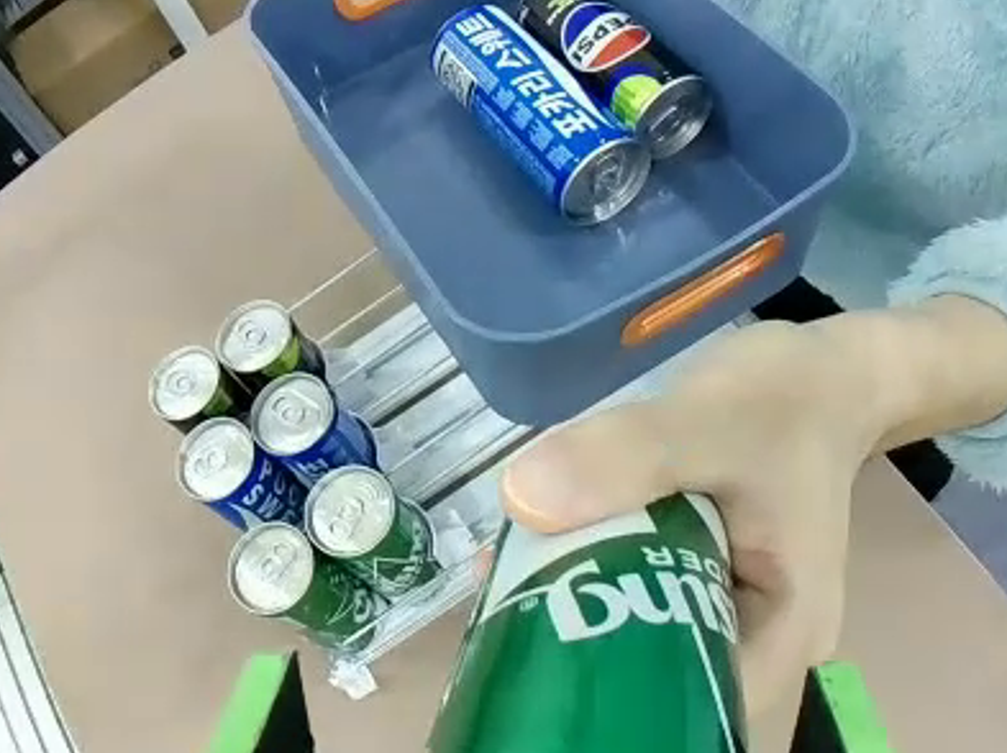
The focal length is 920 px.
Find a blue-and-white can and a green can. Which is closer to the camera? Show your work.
Blue-and-white can: pixel (529, 103), depth: about 42.4 cm
Green can: pixel (278, 577), depth: about 48.2 cm
Comparison: 42.4 < 48.2
Closer to the camera: blue-and-white can
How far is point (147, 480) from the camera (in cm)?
68.6
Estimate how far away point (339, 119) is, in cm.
48.3
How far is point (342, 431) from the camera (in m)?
0.538
